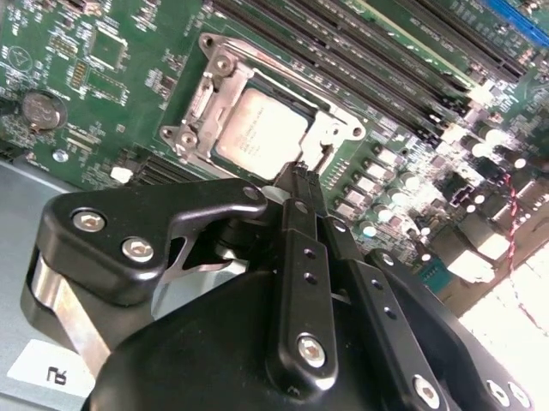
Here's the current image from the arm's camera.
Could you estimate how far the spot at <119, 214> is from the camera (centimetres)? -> ~7.9 cm
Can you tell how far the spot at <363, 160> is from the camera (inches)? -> ~8.0 in
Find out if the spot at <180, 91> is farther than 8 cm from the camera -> yes
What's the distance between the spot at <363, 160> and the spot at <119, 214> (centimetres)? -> ~15.6 cm
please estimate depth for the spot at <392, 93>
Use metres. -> ~0.182 m
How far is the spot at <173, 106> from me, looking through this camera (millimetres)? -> ~190 mm
